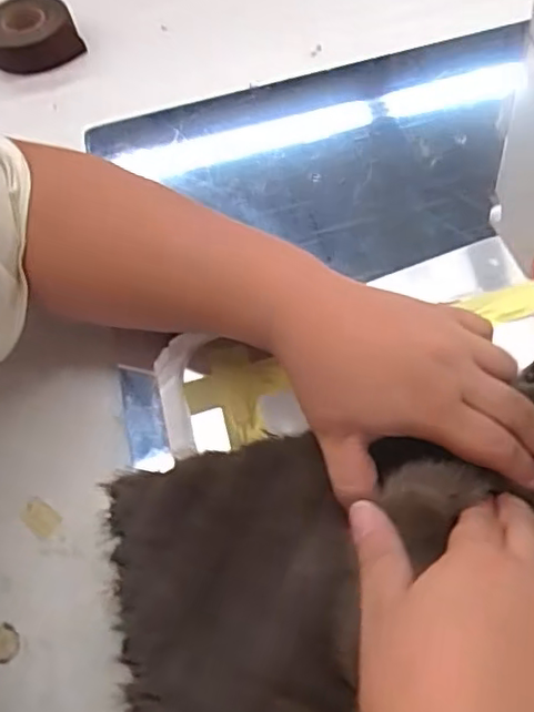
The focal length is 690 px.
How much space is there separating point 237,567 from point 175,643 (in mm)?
46

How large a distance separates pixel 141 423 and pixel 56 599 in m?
0.109

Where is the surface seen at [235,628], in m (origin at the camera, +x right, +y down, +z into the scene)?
(-0.015, 0.133, 0.347)

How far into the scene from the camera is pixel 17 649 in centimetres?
39.7

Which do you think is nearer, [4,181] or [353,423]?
[353,423]

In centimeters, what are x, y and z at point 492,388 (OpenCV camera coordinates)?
(12.1, 1.7, 36.6)

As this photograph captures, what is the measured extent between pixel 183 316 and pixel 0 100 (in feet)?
1.253

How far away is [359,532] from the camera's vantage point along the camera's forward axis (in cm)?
33.4

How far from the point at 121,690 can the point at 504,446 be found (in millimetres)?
231

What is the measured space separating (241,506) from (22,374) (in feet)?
0.646

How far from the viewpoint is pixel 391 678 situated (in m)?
0.257

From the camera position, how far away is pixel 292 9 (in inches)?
29.54

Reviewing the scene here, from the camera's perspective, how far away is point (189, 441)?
16.47 inches

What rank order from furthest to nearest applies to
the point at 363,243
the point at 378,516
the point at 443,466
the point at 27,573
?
the point at 363,243
the point at 27,573
the point at 443,466
the point at 378,516

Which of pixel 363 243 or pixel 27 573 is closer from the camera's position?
pixel 27 573

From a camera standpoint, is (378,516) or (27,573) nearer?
(378,516)

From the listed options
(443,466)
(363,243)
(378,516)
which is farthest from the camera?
(363,243)

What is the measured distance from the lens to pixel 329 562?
0.358 meters

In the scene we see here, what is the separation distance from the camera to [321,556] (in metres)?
0.360

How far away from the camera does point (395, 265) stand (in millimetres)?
474

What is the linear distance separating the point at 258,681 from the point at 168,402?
0.173m

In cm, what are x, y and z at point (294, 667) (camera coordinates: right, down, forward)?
(1.4, 14.7, 33.6)

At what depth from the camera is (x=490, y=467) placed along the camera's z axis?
0.359 metres
